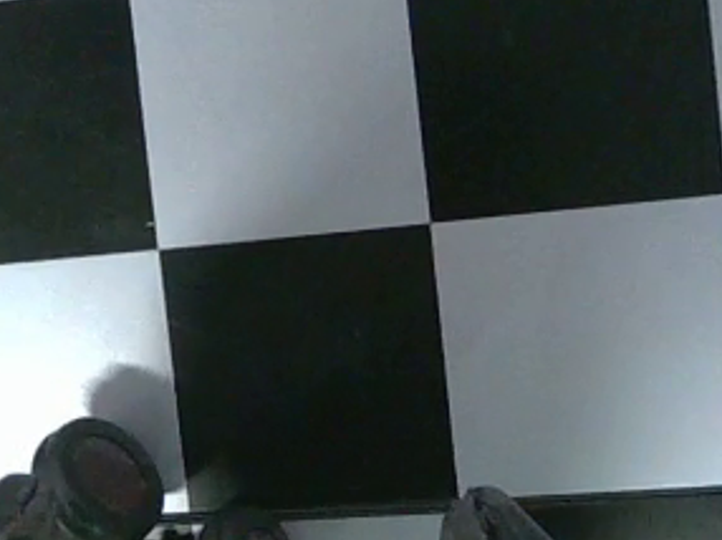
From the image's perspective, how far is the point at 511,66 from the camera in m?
0.11

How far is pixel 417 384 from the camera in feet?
0.38

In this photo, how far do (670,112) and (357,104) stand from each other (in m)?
0.03

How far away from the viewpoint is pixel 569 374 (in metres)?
0.11

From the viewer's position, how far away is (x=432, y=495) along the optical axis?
0.12 m

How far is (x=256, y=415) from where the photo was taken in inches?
4.58

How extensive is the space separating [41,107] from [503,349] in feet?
0.20

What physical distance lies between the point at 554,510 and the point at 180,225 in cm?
5.3

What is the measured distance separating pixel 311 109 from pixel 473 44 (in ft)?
0.06

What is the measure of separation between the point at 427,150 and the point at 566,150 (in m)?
0.01

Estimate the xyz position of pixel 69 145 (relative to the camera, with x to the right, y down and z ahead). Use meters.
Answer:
(-0.035, -0.015, 0.114)

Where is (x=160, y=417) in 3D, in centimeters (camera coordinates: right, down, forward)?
(-2.4, 1.7, 11.7)

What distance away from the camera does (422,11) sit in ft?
0.36

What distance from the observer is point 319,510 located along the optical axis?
117 millimetres

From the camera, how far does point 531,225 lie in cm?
11.2

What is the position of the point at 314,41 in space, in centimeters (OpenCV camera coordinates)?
(-0.5, -2.6, 11.0)

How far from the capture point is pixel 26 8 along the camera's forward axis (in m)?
0.11
